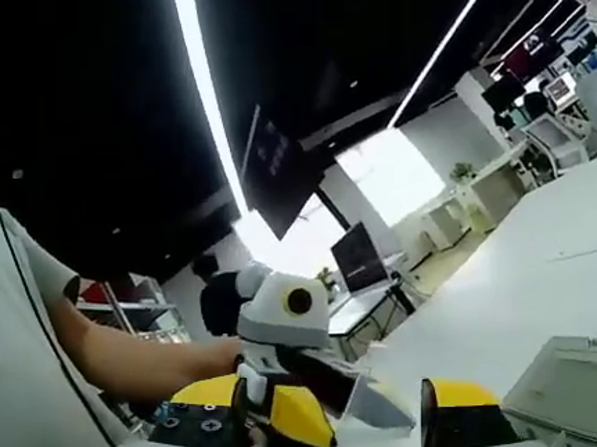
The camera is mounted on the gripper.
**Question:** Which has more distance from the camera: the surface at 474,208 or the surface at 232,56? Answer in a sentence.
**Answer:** It's the surface at 474,208.

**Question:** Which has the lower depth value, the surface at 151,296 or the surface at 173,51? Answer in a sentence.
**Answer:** The surface at 173,51 is closer.

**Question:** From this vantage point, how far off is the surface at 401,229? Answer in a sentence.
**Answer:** I'd say 475 cm.

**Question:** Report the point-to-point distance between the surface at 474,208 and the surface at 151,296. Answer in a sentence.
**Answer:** It comes to 413 cm.

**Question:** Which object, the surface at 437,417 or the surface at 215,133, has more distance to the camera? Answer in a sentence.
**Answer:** The more distant is the surface at 215,133.

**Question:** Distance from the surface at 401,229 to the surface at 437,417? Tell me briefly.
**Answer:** Roughly 499 cm.

